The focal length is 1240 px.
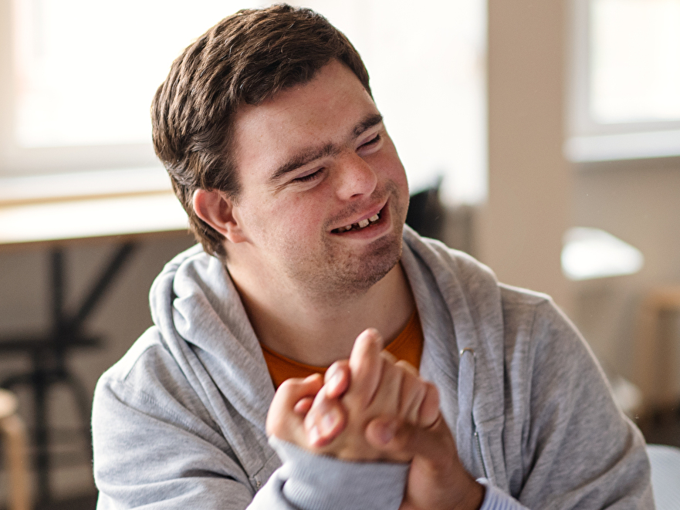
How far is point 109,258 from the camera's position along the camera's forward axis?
3.34 meters

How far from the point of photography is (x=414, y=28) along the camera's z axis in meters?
3.32

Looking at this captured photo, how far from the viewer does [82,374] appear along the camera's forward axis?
3.38 metres

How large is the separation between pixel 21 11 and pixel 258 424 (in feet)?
8.01

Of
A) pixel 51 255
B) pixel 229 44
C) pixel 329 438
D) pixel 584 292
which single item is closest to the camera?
pixel 329 438

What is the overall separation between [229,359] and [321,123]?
0.25 metres

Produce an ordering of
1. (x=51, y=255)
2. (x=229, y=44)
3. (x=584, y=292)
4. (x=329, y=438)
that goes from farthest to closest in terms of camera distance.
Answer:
(x=584, y=292) > (x=51, y=255) > (x=229, y=44) > (x=329, y=438)

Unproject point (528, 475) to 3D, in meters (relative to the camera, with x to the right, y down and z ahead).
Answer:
(0.20, 0.23, 1.29)

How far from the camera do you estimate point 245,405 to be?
3.98 feet

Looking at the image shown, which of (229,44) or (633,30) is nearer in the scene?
(229,44)

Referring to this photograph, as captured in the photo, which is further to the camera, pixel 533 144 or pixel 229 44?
pixel 533 144

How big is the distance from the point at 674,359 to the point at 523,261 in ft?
3.71

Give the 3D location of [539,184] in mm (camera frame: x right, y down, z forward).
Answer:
(529, -189, 3274)

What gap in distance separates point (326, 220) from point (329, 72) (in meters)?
0.14

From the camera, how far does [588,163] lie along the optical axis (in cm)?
396

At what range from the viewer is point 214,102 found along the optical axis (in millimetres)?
1174

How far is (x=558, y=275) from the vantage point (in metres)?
3.33

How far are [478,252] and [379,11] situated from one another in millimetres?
725

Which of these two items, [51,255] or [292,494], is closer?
[292,494]

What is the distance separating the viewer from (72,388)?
3265 millimetres

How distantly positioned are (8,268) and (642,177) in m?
2.12

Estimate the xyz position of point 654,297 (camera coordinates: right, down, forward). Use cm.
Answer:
(104, 14, 406)

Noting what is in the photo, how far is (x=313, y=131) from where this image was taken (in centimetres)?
117
